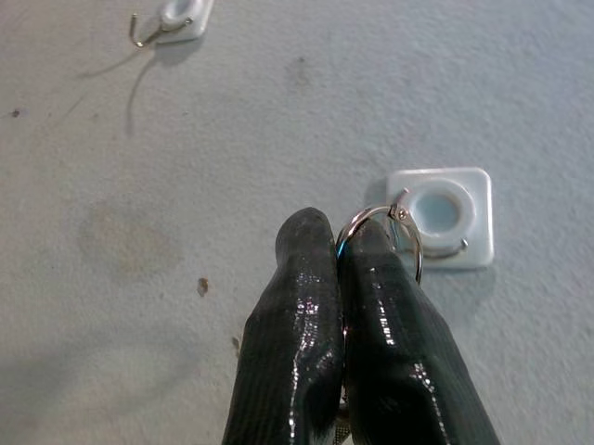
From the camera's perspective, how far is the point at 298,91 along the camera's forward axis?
0.692ft

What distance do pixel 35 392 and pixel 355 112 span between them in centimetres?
24.1

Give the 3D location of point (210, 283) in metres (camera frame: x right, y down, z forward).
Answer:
(-0.045, 0.035, 0.198)

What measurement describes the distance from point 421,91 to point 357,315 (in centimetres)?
14.9

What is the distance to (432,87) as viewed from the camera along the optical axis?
0.592 ft

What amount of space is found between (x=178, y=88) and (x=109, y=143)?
2.47 inches

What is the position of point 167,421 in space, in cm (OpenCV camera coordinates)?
(-6.3, 10.0, 18.3)

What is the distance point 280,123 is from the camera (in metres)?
0.209

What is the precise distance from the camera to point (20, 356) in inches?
9.13

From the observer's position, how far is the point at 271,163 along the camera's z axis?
204 millimetres

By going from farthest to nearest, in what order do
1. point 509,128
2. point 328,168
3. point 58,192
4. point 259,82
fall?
point 58,192, point 259,82, point 328,168, point 509,128

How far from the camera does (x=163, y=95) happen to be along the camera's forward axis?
0.251 m

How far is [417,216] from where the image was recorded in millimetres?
162

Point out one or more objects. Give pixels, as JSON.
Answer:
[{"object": "silver key ring", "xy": [385, 243]}]

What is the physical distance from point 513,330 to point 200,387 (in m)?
0.141

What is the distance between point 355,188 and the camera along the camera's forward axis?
0.180 meters

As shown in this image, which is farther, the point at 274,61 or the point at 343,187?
the point at 274,61

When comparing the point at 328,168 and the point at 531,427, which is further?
the point at 328,168
